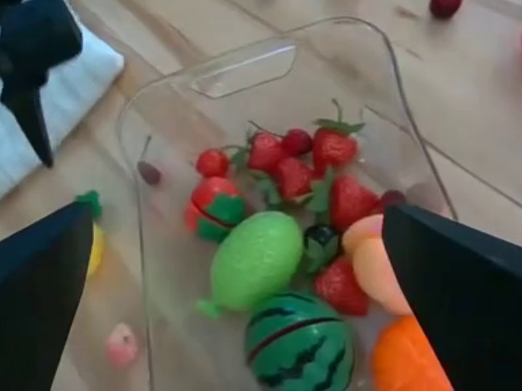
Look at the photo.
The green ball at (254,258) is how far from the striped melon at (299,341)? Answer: I get 5.8 cm.
